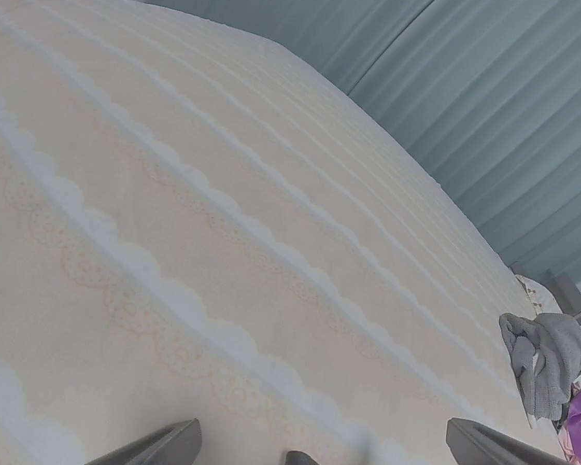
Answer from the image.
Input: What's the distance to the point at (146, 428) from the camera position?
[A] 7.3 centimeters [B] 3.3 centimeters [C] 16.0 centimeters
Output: A
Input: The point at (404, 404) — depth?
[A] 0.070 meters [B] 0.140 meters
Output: B
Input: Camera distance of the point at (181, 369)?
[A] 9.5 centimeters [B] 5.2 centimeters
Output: A
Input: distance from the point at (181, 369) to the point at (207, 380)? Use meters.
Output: 0.012 meters
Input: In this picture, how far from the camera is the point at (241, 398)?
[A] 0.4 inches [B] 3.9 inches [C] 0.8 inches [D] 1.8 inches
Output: B
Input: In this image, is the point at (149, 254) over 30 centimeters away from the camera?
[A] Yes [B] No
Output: B
